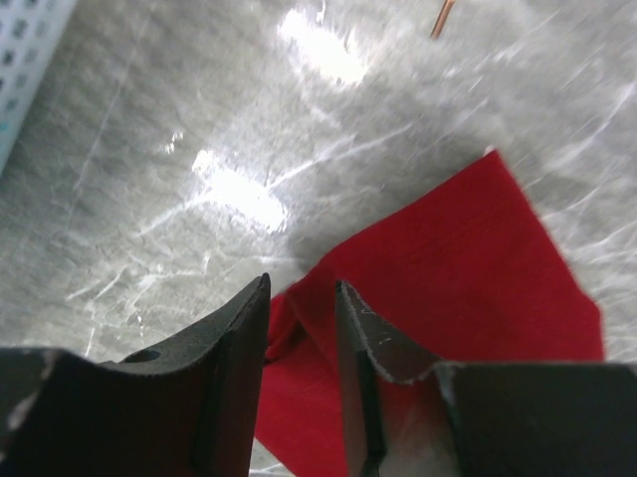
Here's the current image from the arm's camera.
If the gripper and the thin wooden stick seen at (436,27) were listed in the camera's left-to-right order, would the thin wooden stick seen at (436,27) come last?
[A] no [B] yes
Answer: [B] yes
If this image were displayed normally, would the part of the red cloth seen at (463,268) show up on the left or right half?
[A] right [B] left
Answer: [A] right
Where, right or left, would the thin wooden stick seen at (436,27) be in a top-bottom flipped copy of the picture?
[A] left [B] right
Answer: [B] right
